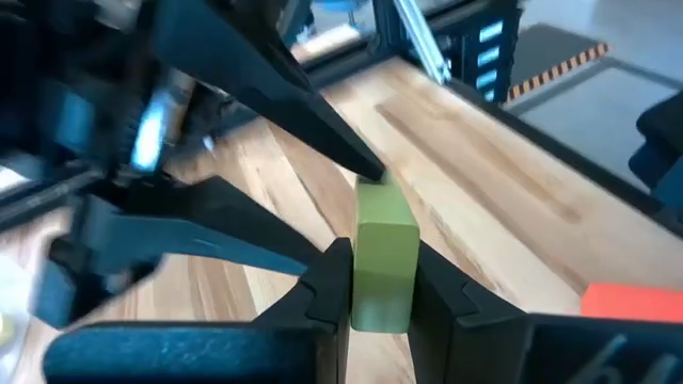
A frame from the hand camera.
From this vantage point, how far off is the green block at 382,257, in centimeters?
8 cm

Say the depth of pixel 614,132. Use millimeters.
1493 mm

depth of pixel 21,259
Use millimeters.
392 mm

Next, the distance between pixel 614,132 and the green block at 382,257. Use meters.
1.86 m

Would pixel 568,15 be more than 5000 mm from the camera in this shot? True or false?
false

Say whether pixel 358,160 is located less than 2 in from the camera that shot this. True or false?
false

